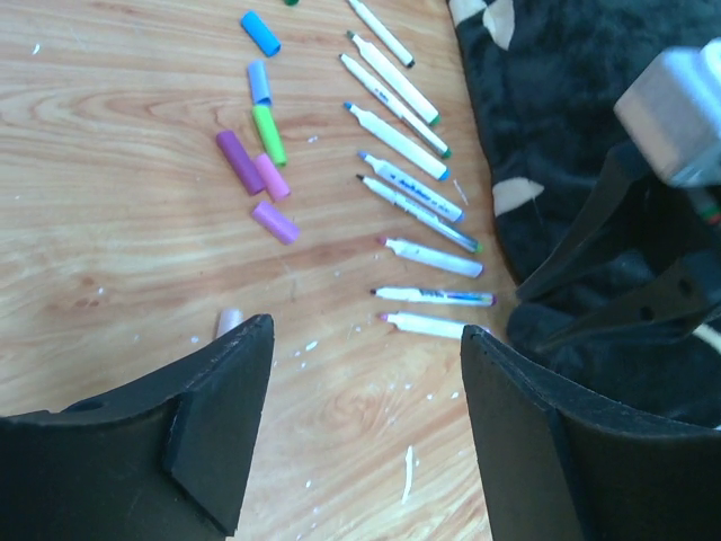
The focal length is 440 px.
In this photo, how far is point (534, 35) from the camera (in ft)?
1.374

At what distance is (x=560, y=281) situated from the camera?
27.6cm

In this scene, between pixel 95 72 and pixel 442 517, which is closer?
pixel 95 72

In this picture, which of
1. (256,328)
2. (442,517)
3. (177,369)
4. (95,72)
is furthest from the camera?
(442,517)

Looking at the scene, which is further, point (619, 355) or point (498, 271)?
point (498, 271)

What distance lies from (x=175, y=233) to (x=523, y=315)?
263 mm

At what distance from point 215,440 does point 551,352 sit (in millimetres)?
299

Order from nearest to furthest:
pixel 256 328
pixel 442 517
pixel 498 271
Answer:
pixel 256 328 < pixel 442 517 < pixel 498 271

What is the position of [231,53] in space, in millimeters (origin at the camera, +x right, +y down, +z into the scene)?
(-94, -153, 303)

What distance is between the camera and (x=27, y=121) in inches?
8.56

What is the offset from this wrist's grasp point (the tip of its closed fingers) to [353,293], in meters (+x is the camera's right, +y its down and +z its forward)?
(-0.009, -0.005, 0.155)

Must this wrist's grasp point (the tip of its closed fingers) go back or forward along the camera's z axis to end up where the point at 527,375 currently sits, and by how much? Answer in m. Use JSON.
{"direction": "back", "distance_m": 0.054}

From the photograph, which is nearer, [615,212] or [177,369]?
[177,369]

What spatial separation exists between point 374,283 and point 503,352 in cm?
20.9

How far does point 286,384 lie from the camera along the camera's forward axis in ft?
0.844

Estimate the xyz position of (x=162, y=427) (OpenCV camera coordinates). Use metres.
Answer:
(-0.034, 0.025, 0.071)

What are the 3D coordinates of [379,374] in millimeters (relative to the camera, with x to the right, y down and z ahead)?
(8, 67, 297)

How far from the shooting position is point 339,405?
0.273 m

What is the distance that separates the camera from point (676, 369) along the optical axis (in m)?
0.301

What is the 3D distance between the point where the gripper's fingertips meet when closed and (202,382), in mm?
69

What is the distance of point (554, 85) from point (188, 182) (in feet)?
1.092

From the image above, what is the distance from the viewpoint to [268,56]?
32.0 cm

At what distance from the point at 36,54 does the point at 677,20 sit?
468 mm

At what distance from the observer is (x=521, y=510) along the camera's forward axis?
0.289 ft

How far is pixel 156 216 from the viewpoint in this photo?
24.1 cm

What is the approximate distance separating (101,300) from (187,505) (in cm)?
16.7

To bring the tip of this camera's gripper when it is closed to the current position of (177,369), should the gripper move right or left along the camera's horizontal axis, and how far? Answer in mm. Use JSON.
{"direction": "left", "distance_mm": 41}
